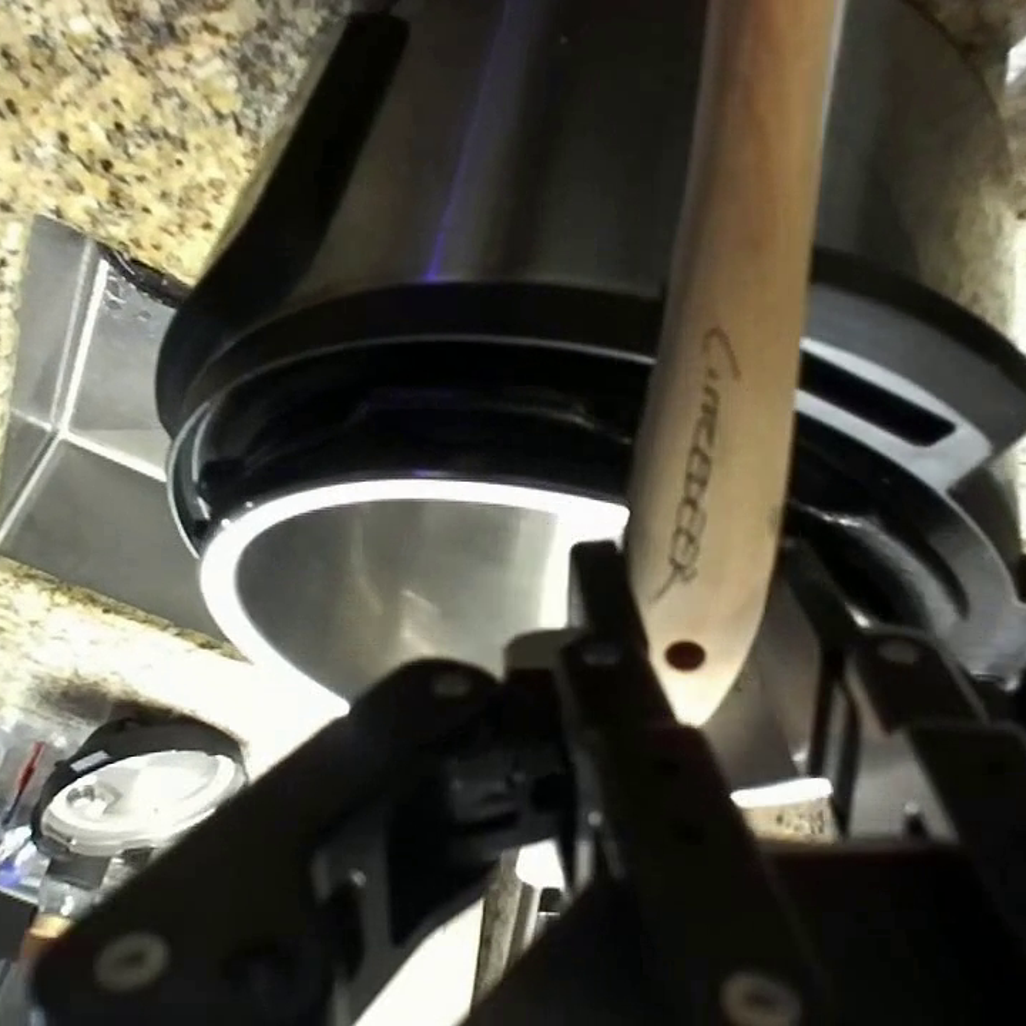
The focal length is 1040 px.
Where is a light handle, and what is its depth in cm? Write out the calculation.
Position in the image: (731, 358)
Edges: (659, 349), (798, 365)
Apparent size = sqrt((798 - 659)**2 + (365 - 349)**2) = 140 px
True size ~ 2.0 cm
Depth = focal length * true size / apparent size = 1040 * 2.0 / 140 = 14.9 cm
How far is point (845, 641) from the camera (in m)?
0.13
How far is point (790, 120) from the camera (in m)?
0.15
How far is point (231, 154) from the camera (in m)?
0.44
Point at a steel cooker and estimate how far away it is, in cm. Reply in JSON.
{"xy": [560, 201], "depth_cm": 23.1}
